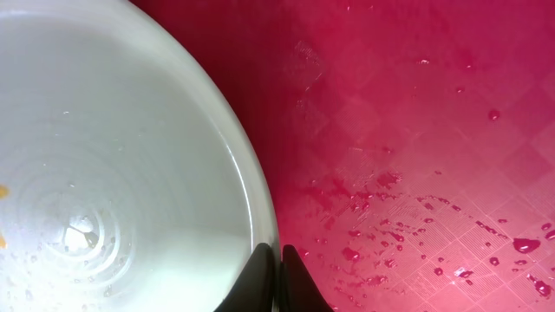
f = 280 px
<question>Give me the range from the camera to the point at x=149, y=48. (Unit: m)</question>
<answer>0.097 m.</answer>
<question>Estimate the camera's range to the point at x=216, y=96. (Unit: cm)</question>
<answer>9.9 cm.</answer>
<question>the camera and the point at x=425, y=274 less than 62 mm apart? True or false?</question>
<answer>False.</answer>
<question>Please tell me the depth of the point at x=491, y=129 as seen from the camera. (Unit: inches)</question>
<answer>3.6 in.</answer>
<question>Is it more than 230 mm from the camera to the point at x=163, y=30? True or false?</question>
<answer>False.</answer>
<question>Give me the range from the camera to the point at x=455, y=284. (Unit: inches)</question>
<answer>4.1 in.</answer>
